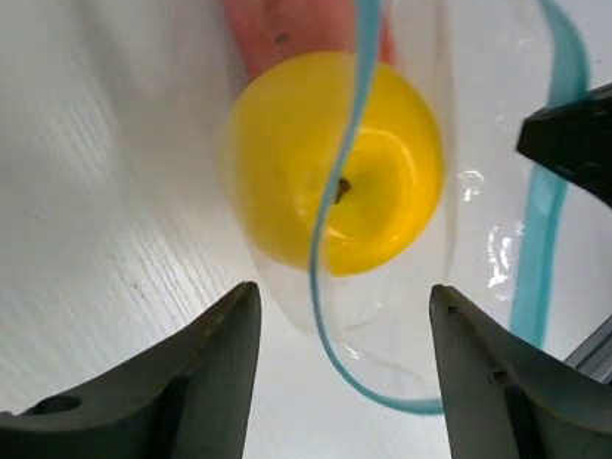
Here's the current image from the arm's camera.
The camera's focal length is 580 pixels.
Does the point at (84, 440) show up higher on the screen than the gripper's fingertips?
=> no
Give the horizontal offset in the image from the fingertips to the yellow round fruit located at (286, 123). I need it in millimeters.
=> left 20 mm
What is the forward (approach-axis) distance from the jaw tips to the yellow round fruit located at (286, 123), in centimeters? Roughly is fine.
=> approximately 6 cm
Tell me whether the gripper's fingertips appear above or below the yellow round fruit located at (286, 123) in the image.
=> below
